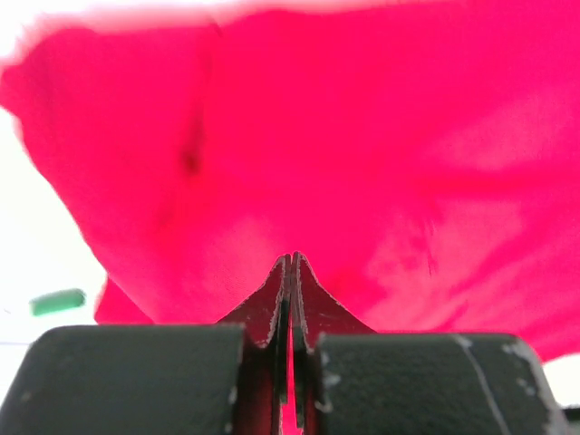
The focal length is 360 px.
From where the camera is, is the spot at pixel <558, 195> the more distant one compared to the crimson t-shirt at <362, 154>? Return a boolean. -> True
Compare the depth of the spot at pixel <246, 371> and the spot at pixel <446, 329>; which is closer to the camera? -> The spot at pixel <246, 371>
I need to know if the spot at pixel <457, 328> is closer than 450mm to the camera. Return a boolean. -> True
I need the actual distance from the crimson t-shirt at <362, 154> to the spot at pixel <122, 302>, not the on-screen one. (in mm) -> 181mm
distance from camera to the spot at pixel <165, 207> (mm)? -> 193mm
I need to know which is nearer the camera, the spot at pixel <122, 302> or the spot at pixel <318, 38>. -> The spot at pixel <318, 38>
